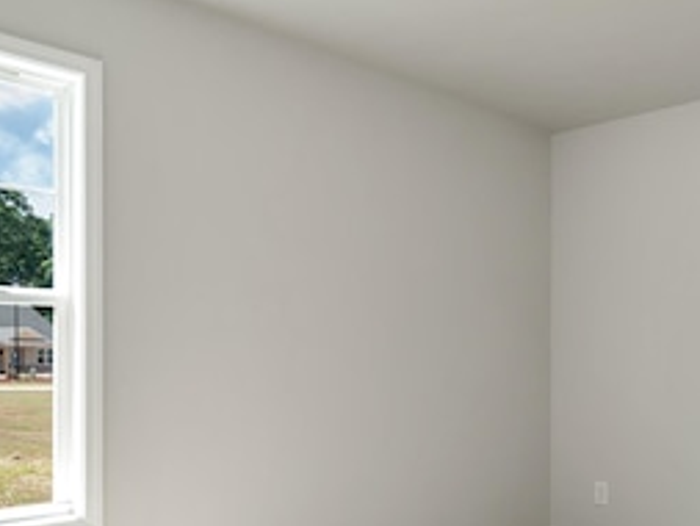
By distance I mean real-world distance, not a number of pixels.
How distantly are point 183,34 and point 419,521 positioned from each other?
2408 millimetres

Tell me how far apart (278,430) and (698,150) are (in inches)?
99.5

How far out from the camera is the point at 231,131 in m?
3.53

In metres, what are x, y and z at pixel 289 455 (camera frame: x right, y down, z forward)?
(-0.24, 0.83, 3.56)

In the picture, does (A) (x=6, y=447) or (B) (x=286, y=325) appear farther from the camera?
(B) (x=286, y=325)

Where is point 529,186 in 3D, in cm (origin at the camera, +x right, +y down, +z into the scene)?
(105, -43, 472)

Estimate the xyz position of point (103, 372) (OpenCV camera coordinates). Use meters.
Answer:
(-0.84, 0.40, 3.09)

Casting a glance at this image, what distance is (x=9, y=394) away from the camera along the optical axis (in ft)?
9.99

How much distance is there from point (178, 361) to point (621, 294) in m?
2.42

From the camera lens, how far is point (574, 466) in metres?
4.56

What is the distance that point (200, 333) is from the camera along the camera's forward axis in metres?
3.35

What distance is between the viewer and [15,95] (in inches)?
125

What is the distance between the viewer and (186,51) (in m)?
3.45

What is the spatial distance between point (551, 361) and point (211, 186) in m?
2.31

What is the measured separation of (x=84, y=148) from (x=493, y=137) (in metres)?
2.21

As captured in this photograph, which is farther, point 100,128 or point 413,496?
point 413,496

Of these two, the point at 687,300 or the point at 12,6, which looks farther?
the point at 687,300

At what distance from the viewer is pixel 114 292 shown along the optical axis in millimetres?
3167

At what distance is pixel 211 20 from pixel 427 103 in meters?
1.19

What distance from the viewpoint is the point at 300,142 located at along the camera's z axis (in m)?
3.73

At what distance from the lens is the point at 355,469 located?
3.78 metres
